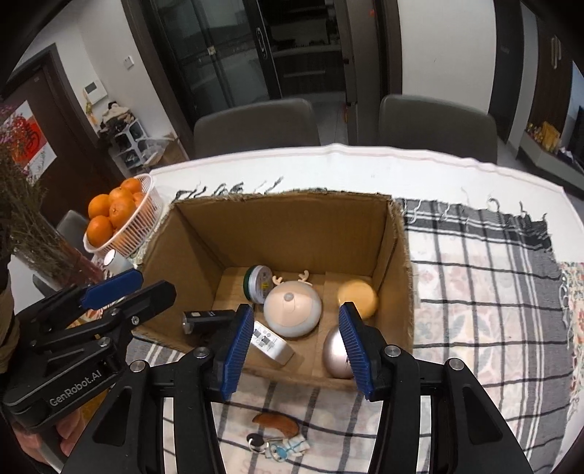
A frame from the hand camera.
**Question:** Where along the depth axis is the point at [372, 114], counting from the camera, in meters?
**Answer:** 1.275

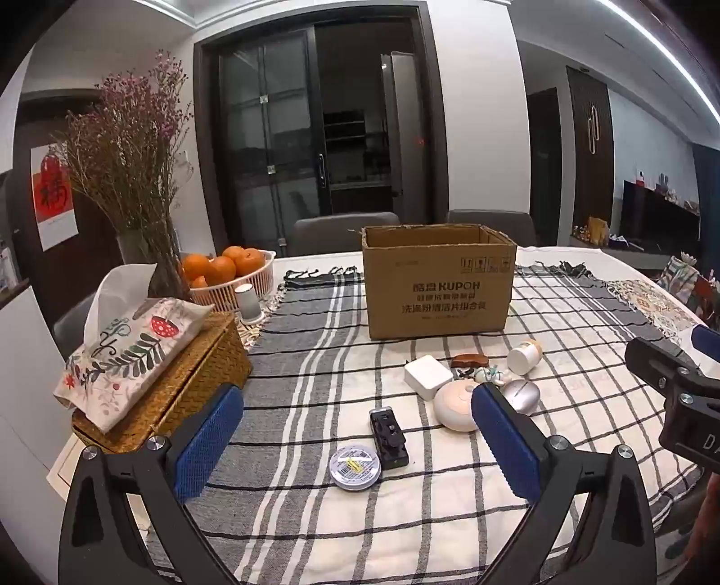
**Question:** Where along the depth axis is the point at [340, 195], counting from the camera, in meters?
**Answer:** 1.892

